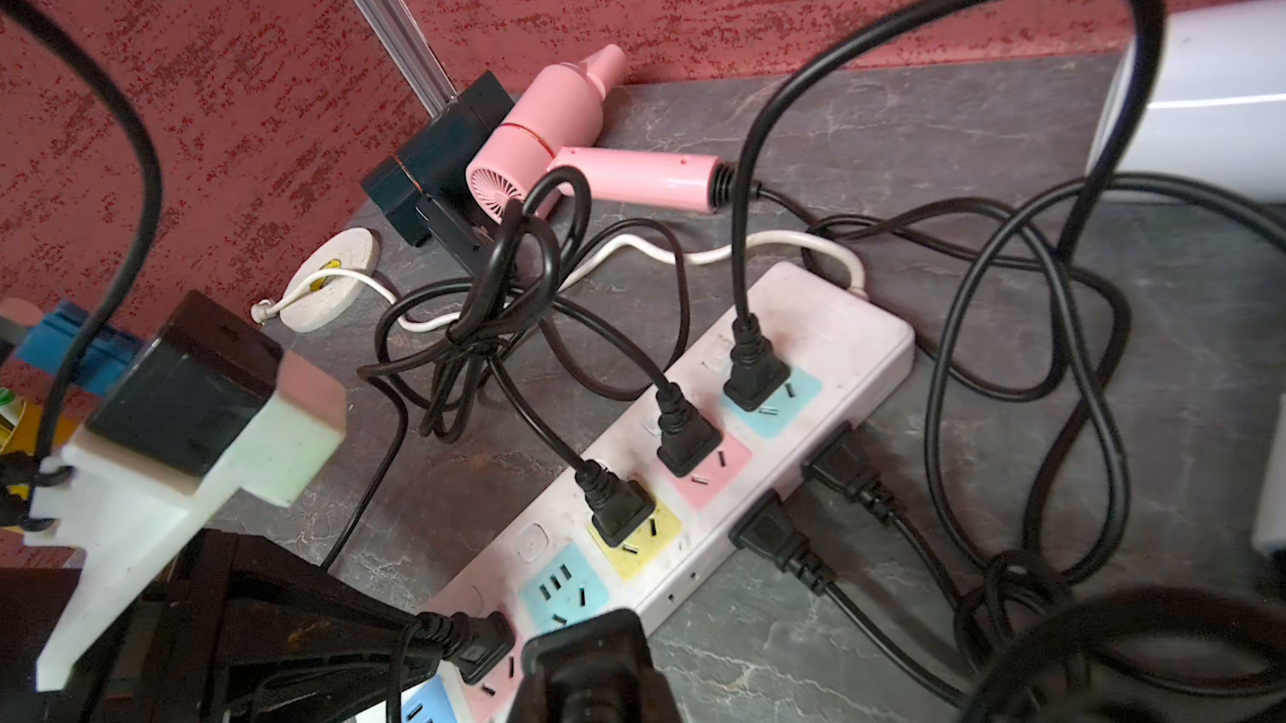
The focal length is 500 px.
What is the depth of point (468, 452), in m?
0.332
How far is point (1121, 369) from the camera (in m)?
0.203
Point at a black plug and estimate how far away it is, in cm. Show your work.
Position in the image: (620, 504)
Edge pixels: (580, 470), (636, 527)
Apparent size = √((636 - 580)² + (527 - 470)²) = 80 px
True size ≈ 3.5 cm
Distance = focal length × true size / apparent size = 500 × 3.5 / 80 = 21.9 cm
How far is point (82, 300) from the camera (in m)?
0.487
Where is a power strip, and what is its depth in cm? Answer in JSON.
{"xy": [546, 573], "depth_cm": 23.2}
